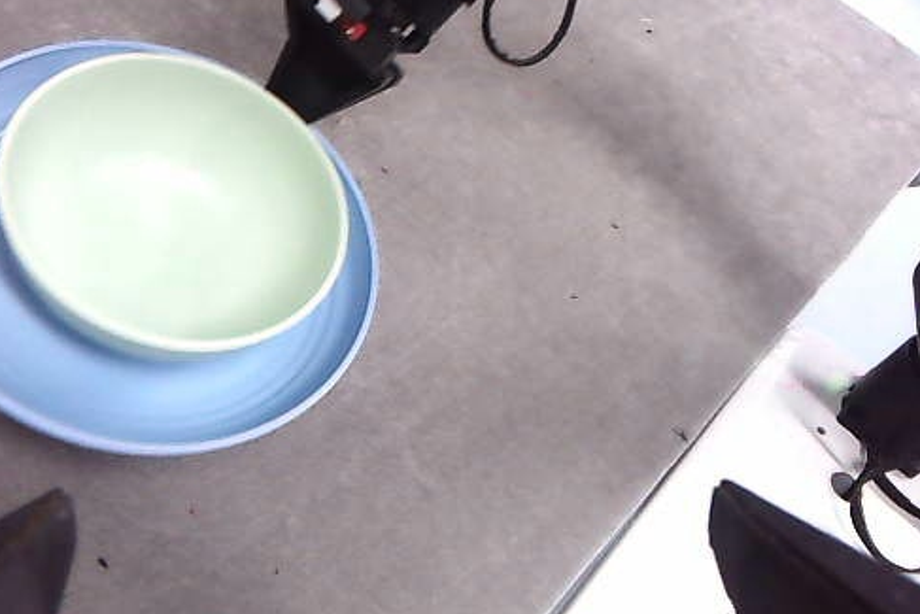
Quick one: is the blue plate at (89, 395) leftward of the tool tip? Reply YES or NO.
YES
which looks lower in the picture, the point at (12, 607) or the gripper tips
the point at (12, 607)
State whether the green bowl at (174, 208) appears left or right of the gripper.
left
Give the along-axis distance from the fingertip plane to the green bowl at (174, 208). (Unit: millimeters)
roughly 323 millimeters
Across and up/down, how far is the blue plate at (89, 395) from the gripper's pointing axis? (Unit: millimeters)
left: 139 millimeters, then down: 104 millimeters
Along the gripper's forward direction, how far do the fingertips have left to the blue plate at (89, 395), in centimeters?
roughly 24.4 centimeters
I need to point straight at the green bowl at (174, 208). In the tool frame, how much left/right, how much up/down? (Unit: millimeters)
left: 114 millimeters, then down: 37 millimeters
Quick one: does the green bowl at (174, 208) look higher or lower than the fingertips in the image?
higher
